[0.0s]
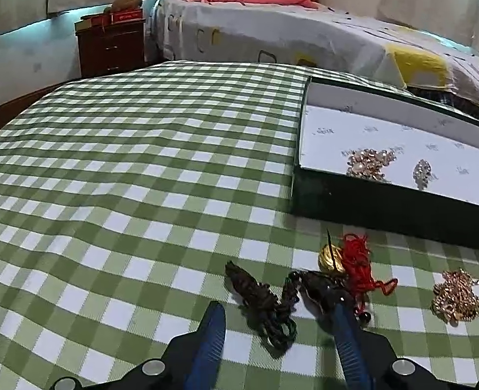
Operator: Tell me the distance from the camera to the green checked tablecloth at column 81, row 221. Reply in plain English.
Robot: The estimated depth of the green checked tablecloth at column 81, row 221 from the camera is 18.1 cm.
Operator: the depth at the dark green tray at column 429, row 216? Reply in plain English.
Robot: The dark green tray at column 429, row 216 lies at roughly 16.4 cm from the camera.
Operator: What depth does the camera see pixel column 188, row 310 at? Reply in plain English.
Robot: The camera is separated from pixel column 188, row 310 by 13.6 cm.
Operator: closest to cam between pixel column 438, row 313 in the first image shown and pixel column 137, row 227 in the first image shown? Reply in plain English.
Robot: When pixel column 438, row 313 in the first image shown and pixel column 137, row 227 in the first image shown are compared by distance to the camera, the closer is pixel column 438, row 313 in the first image shown.
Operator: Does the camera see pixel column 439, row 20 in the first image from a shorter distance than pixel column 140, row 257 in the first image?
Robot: nope
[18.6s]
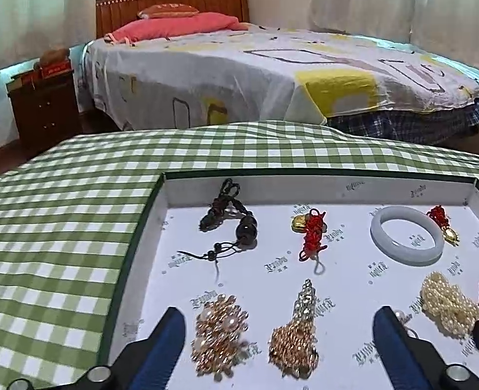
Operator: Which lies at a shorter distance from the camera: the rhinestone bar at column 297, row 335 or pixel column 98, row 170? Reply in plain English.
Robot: Between pixel column 98, row 170 and the rhinestone bar at column 297, row 335, the nearer to the camera turns out to be the rhinestone bar at column 297, row 335.
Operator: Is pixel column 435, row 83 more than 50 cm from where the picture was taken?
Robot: yep
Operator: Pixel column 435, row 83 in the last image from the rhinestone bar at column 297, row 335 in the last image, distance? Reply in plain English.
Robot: Pixel column 435, row 83 in the last image and the rhinestone bar at column 297, row 335 in the last image are 112.5 cm apart.
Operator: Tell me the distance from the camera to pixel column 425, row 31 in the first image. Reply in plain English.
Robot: Pixel column 425, row 31 in the first image has a depth from the camera of 154.7 cm.
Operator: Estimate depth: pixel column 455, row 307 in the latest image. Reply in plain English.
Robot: Looking through the camera, pixel column 455, row 307 in the latest image is about 15.8 cm away.
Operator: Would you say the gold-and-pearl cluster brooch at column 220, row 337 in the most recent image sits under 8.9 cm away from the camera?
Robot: nope
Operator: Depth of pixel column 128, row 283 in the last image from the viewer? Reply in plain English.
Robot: Pixel column 128, row 283 in the last image has a depth from the camera of 17.8 cm.
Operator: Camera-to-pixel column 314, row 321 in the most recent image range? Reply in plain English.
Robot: The distance between the camera and pixel column 314, row 321 in the most recent image comes out to 17.7 cm.
